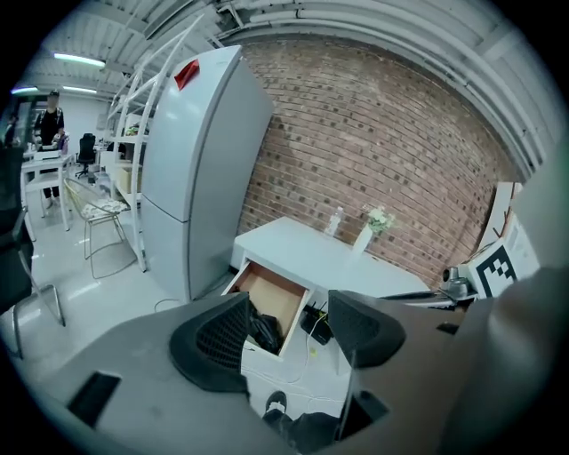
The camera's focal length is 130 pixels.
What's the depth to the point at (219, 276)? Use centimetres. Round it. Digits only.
109
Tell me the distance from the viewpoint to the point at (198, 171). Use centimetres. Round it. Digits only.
51
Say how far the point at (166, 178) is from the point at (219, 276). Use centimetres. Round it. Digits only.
90
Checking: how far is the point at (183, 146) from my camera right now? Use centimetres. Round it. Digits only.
44
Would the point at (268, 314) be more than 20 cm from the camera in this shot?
Yep.
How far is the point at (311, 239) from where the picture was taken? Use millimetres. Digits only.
764
